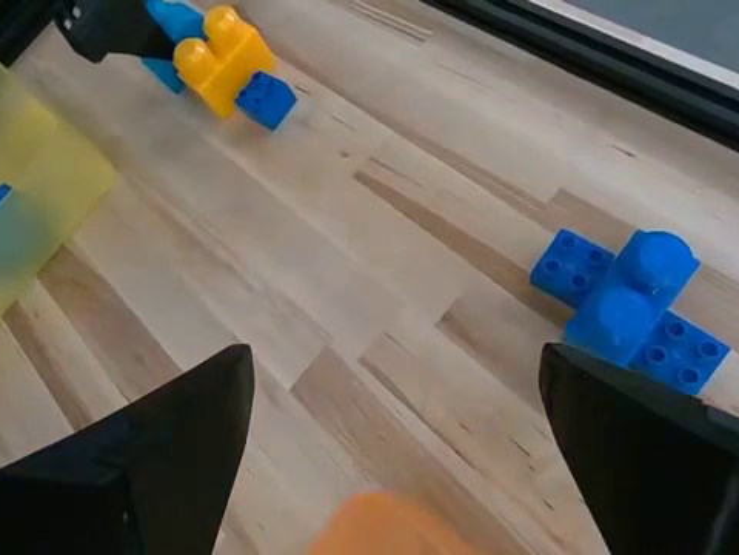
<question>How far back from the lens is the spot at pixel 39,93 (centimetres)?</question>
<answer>47.9</answer>
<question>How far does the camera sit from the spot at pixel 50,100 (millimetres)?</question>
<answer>471</answer>
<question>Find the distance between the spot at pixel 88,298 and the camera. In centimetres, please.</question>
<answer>38.5</answer>
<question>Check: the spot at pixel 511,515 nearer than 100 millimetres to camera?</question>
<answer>no</answer>
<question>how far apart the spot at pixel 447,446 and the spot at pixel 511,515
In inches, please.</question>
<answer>1.9</answer>
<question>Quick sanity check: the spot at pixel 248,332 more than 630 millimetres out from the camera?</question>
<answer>no</answer>
